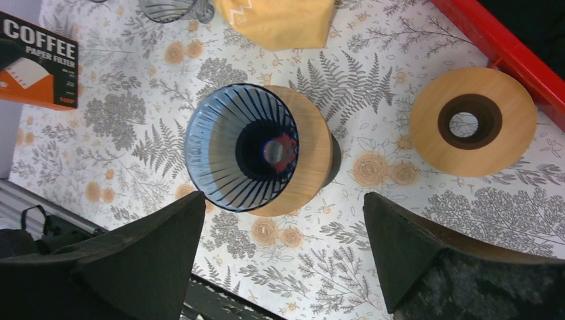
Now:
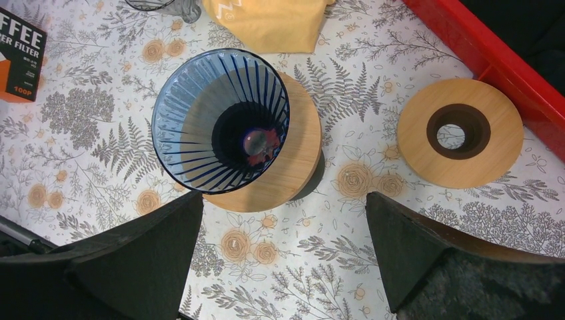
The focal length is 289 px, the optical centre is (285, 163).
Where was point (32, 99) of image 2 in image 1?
[75, 106]
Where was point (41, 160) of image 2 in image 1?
[91, 161]
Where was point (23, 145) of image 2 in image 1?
[74, 148]
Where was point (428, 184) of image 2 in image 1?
[440, 172]
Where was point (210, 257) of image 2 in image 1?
[243, 242]
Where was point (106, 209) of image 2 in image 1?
[150, 202]
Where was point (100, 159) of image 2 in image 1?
[139, 158]
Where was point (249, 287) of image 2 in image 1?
[279, 267]
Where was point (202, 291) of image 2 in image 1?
[239, 271]
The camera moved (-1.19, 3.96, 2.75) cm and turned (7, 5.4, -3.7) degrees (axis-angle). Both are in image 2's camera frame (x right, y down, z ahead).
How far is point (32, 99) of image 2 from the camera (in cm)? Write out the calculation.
Match in image 1: (75, 106)
Lens distortion: small
Without the rotation = (75, 106) rotated by (-7, -5.4, 3.7) degrees = (38, 124)
Parallax in y = 124 - 99 = 25 px
Pixels from centre = 124 - 163 = -39 px
Depth = (focal length · move down - pixels from centre · move ahead) / parallax = (289 · 3.96 - (-39) · 2.75) / 25 = (1144.44 - (-107.25)) / 25 = 1251.69 / 25 = 50.1 cm
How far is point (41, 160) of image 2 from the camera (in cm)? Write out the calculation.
Match in image 1: (91, 161)
Lens distortion: small
Without the rotation = (91, 161) rotated by (-7, -5.4, 3.7) degrees = (47, 183)
Parallax in y = 183 - 160 = 23 px
Pixels from centre = 183 - 163 = 20 px
Depth = (focal length · move down - pixels from centre · move ahead) / parallax = (289 · 3.96 - 20 · 2.75) / 23 = (1144.44 - 55) / 23 = 1089.44 / 23 = 47.4 cm
